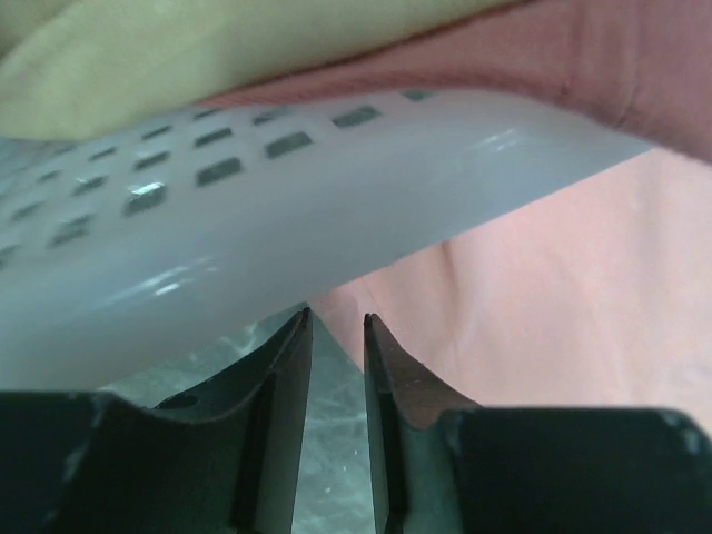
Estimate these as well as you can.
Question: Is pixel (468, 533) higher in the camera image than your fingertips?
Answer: no

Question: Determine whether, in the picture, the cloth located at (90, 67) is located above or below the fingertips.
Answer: above

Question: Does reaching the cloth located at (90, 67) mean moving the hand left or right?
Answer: left

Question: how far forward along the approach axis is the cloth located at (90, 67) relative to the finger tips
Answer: 0.040 metres

